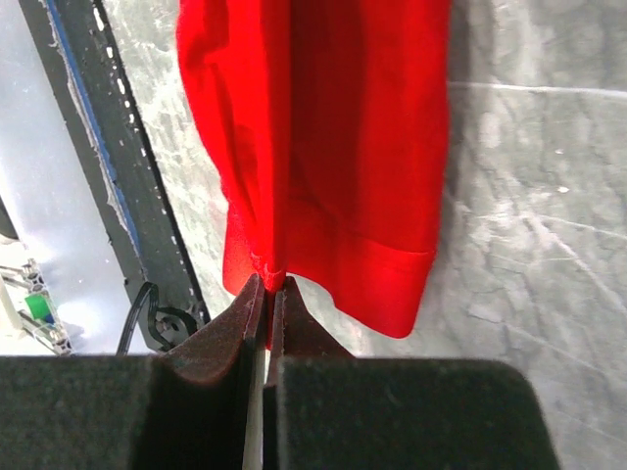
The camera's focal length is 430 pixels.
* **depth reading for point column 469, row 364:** 1.3 inches
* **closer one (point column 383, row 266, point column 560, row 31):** Point column 560, row 31
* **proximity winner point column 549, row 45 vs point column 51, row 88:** Point column 549, row 45
